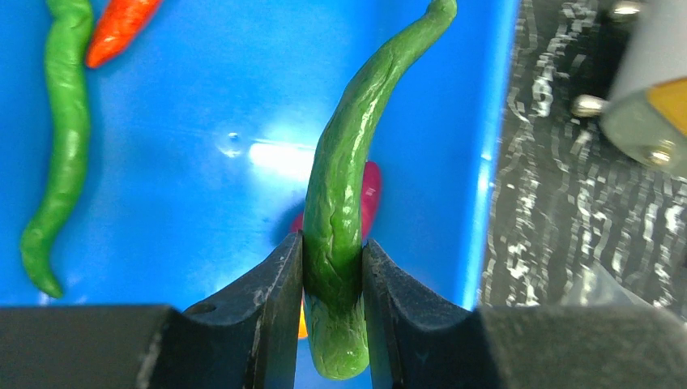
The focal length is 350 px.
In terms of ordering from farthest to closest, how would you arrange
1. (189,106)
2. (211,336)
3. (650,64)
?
(650,64) > (189,106) > (211,336)

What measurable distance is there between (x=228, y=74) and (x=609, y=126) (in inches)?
15.83

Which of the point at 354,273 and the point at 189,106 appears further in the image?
the point at 189,106

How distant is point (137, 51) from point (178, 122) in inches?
2.22

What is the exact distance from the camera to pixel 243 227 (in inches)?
11.39

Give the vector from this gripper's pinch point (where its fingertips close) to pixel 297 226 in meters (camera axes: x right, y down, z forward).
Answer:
(-0.030, 0.005, 0.136)

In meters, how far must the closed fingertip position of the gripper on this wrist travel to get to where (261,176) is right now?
0.158

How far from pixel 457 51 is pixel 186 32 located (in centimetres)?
19.8

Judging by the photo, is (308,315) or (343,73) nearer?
(308,315)

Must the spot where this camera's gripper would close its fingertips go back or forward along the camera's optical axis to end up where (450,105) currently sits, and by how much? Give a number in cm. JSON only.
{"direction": "forward", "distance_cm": 9.0}

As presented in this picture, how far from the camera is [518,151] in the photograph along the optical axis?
393 millimetres

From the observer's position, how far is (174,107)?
0.263m

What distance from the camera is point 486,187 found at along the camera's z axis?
0.221 metres

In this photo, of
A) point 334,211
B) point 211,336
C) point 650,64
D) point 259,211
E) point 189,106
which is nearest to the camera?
point 211,336

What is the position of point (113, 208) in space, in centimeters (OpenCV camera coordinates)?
(-16.5, 0.8, 25.5)

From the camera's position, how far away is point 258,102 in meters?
0.285

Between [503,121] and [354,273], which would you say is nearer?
[354,273]

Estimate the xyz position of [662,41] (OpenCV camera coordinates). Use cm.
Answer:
(30.3, -14.6, 32.3)

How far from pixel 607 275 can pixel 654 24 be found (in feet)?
1.011

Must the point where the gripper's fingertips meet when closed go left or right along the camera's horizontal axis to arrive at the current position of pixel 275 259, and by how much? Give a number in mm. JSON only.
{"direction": "left", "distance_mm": 18}

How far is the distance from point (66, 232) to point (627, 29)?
2.074ft

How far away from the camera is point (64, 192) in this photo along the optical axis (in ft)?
0.743

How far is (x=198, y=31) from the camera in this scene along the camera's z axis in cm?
26.4

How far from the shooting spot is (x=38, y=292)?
0.791ft

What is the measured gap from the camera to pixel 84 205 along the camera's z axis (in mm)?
248

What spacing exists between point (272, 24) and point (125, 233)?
7.87 inches

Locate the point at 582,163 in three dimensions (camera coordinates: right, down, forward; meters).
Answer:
(0.306, -0.043, 0.431)
